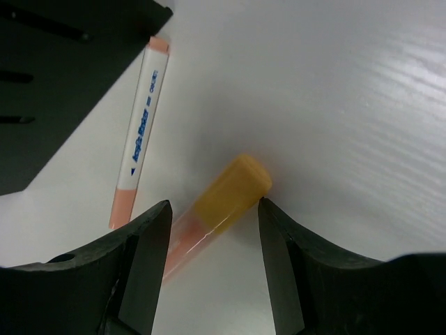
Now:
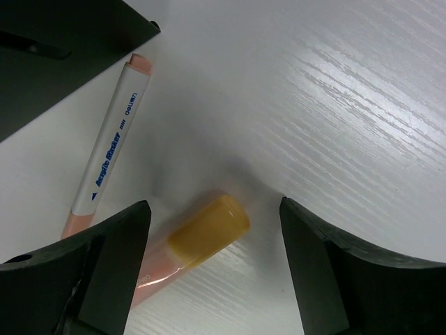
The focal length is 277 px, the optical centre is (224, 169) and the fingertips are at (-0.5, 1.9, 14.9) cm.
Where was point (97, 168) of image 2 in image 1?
[132, 145]
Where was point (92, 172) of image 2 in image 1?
[128, 149]
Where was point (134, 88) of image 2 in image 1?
[154, 67]
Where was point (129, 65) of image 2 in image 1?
[148, 47]
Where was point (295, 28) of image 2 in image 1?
out of view
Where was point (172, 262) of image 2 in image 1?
[200, 228]
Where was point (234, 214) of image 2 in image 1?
[253, 172]
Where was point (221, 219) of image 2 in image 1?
[242, 178]
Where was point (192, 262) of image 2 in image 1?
[218, 226]
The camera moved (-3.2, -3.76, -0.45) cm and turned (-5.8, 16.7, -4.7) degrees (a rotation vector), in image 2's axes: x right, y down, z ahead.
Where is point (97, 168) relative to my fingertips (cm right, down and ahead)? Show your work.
Same point in image 1: (132, 145)
Lens distortion: small
With the camera's turn undone = (132, 145) rotated by (5.8, -16.7, 4.7) degrees = (31, 97)
Disparity in y = 97 - 168 = -71 px
Pixels from centre = 97 - 169 = -72 px
Depth = (focal length * move down - pixels from centre * move ahead) / disparity = (277 * (-3.76) - (-72) * (-0.45)) / (-71) = (-1041.52 - 32.4) / (-71) = -1073.92 / (-71) = 15.1 cm
Right of the camera = (x - centre x) * depth / focal length = (97 - 224) * 15.1 / 277 = -6.9 cm
Down from the camera = (y - centre y) * depth / focal length = (168 - 169) * 15.1 / 277 = -0.1 cm
From the fingertips = (right, down, depth) - fingertips = (-6.9, -0.1, 15.1) - (-0.5, 1.9, 14.9) = (-6.4, -2.0, 0.2) cm
Is that point where the fingertips would close? no
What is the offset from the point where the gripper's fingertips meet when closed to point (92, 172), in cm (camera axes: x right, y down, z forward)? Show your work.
Same point in image 1: (128, 149)
Lens distortion: small
With the camera's turn undone = (128, 149) rotated by (5.8, -16.7, 4.7) degrees = (25, 102)
Disparity in y = 102 - 172 = -70 px
Pixels from centre = 102 - 169 = -67 px
Depth = (focal length * move down - pixels from centre * move ahead) / disparity = (277 * (-3.76) - (-67) * (-0.45)) / (-70) = (-1041.52 - 30.15) / (-70) = -1071.67 / (-70) = 15.3 cm
Right of the camera = (x - centre x) * depth / focal length = (92 - 224) * 15.3 / 277 = -7.3 cm
Down from the camera = (y - centre y) * depth / focal length = (172 - 169) * 15.3 / 277 = 0.2 cm
From the fingertips = (right, down, depth) - fingertips = (-7.3, 0.2, 15.3) - (-0.5, 1.9, 14.9) = (-6.8, -1.7, 0.4) cm
Is that point where the fingertips would close? no
